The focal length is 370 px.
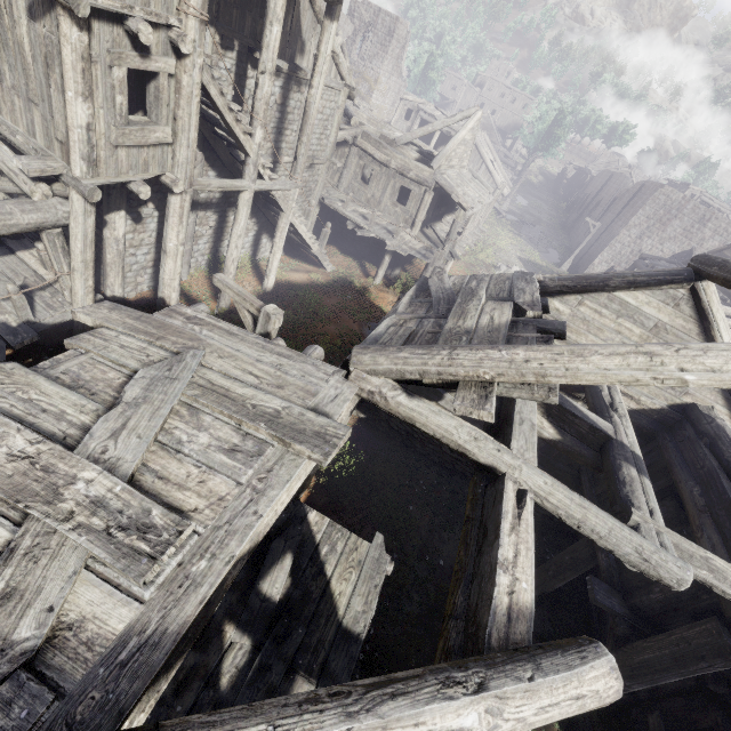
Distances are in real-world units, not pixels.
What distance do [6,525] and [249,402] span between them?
1.93 metres

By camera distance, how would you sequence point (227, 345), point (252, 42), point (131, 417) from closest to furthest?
point (131, 417), point (227, 345), point (252, 42)

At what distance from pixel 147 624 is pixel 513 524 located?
3379 mm

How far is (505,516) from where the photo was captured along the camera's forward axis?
3975mm

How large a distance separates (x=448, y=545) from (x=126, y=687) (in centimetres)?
910

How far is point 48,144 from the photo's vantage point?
23.5 ft

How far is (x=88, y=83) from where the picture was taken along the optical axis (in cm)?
640

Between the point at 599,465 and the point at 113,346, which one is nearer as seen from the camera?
the point at 113,346

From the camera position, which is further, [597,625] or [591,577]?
[597,625]

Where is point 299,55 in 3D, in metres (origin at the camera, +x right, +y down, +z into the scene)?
(-2.25, -10.64, 12.54)

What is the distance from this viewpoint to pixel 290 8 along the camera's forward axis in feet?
36.8

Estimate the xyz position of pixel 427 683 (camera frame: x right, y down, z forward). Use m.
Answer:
(0.39, 2.00, 2.30)

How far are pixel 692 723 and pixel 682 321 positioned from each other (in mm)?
7698

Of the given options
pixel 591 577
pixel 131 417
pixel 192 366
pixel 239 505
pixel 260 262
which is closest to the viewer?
pixel 239 505

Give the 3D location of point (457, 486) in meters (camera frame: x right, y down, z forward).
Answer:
(2.86, 3.74, 11.35)

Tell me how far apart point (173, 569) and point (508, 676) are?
7.95 feet

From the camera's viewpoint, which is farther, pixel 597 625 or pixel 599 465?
pixel 597 625

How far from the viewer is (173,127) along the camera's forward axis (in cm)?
823

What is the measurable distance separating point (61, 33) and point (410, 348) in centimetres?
760

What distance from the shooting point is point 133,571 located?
232 cm

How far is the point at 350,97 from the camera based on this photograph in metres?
16.1

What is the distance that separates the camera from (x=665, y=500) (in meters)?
7.15

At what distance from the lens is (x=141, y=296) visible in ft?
40.8
